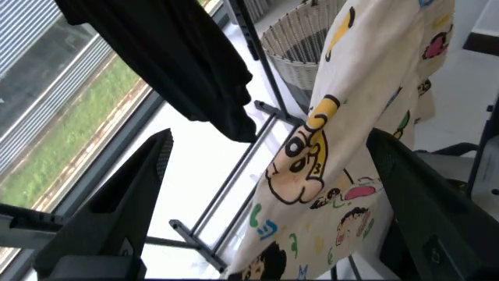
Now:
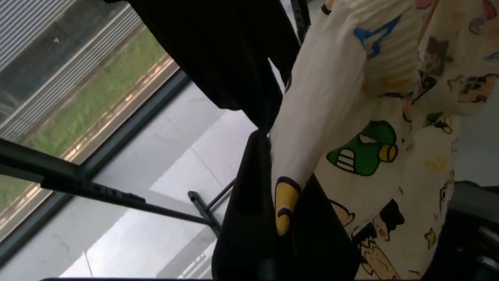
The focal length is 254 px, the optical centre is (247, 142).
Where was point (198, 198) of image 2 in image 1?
[180, 225]
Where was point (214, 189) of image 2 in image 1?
[195, 213]
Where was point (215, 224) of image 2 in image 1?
[202, 246]
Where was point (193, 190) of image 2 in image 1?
[174, 219]
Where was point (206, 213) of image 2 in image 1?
[190, 237]
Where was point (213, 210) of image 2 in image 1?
[197, 233]
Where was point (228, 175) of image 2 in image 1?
[206, 196]
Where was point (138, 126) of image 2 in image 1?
[105, 170]
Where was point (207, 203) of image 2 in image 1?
[190, 228]
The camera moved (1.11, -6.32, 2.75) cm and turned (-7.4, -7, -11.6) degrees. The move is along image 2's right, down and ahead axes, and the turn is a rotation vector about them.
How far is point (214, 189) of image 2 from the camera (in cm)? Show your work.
In image 1: (195, 213)
Lens distortion: small
Corrected for the turn = (195, 213) rotated by (7.4, 7, 11.6) degrees = (218, 170)
Shift in y = 170 - 189 = -19 px
Pixels from centre = 170 - 142 = 28 px
Depth = (focal length * move down - pixels from centre * move ahead) / shift = (254 * (-6.32) - 28 * 2.75) / (-19) = (-1605.28 - 77) / (-19) = -1682.28 / (-19) = 88.5 cm
